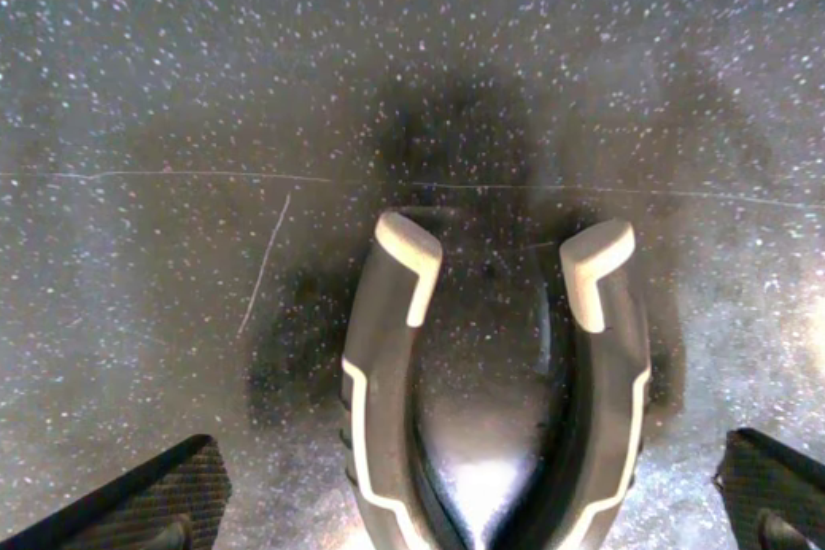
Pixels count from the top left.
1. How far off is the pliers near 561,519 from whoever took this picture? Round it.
Roughly 0.10 metres.
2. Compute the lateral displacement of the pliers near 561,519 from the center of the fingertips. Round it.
Right by 0.02 metres.
